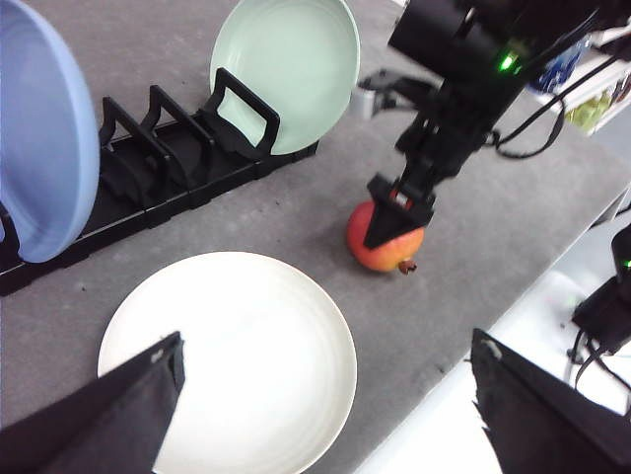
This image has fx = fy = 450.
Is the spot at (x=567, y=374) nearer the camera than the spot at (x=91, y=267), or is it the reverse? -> spot at (x=91, y=267)
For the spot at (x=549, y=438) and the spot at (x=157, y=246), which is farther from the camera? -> spot at (x=157, y=246)
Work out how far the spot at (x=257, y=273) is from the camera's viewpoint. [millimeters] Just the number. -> 434
